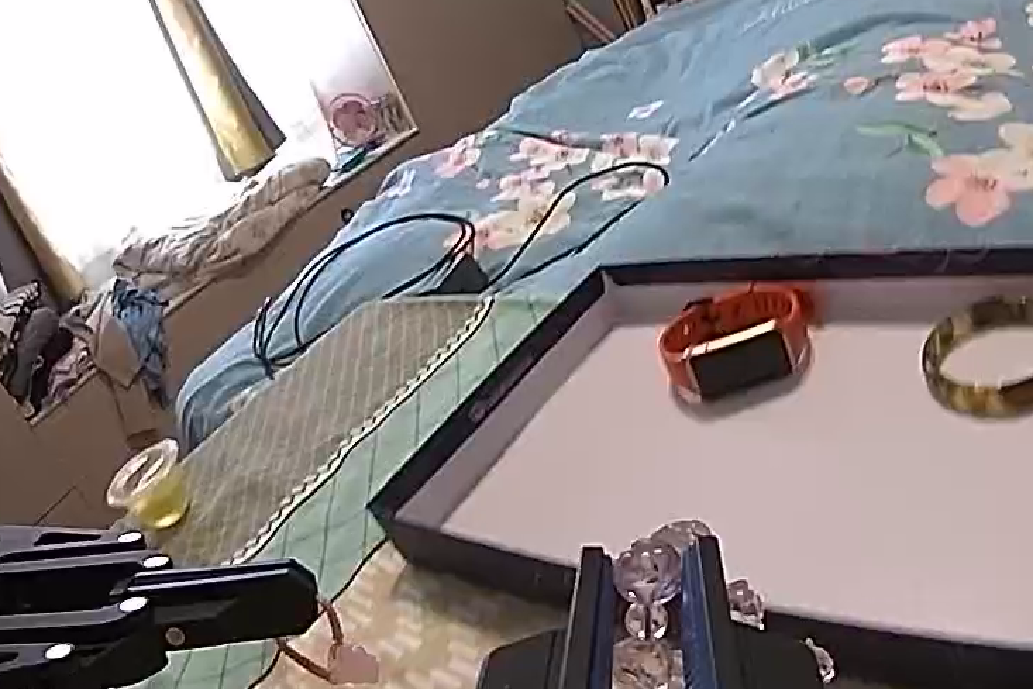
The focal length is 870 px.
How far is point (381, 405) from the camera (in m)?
0.497
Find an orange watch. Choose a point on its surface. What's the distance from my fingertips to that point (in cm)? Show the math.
Where the fingertips would meet: at (647, 598), depth ≈ 12.9 cm
Orange watch: at (764, 334), depth ≈ 35.7 cm
Forward = object depth - fingertip depth = 35.7 - 12.9 = 22.8 cm
Right of the fingertips ≈ 5.0 cm
Down from the fingertips ≈ -4.7 cm
Straight-line distance = sqrt(forward^2 + right^2 + down^2) = sqrt(22.8^2 + 5.0^2 + (-4.7)^2) = 23.8 cm
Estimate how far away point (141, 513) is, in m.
0.462
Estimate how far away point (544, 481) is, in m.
0.372
